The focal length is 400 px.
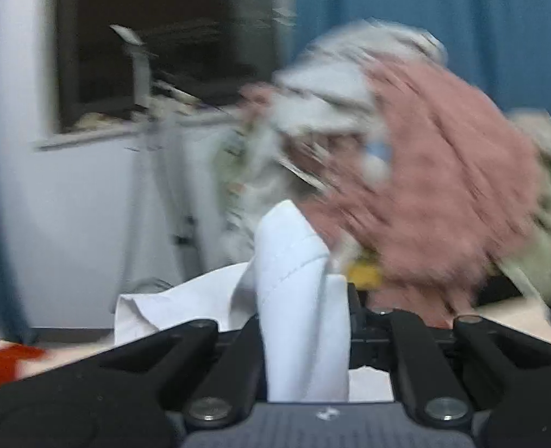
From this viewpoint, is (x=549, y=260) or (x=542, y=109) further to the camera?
(x=542, y=109)

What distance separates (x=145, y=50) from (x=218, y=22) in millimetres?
471

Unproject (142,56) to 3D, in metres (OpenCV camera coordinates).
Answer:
(-0.403, -0.477, 1.064)

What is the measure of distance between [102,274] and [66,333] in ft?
1.285

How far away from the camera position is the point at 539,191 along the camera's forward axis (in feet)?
2.732

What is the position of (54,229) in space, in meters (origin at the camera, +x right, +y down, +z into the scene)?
(-0.933, 0.035, 1.514)

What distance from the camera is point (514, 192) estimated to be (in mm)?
809

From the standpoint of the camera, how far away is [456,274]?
0.734 metres

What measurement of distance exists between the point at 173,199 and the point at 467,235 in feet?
2.701

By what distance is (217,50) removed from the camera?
1.473 m

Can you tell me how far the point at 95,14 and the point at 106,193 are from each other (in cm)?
74.9

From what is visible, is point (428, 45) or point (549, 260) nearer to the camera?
point (549, 260)

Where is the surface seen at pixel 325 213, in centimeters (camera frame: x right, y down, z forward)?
(11.3, -2.4, 92.1)

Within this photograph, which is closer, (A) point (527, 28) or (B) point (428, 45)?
(B) point (428, 45)

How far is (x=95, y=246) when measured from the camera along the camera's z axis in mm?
1522

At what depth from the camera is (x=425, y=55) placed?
0.920 m

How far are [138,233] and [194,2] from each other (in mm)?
926

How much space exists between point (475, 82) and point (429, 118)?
0.708 m

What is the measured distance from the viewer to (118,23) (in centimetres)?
142.7

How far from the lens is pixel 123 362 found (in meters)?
0.079

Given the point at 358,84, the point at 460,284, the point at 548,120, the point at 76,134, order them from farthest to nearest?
the point at 76,134 > the point at 548,120 > the point at 358,84 > the point at 460,284

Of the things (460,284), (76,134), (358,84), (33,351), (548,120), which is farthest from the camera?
(76,134)

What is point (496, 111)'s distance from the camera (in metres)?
0.850
